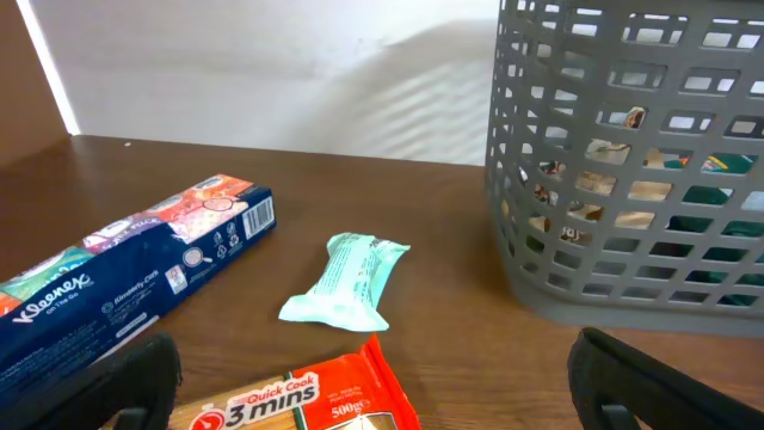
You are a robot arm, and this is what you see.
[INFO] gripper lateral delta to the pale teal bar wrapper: left 32mm
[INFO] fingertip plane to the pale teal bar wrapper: 171mm
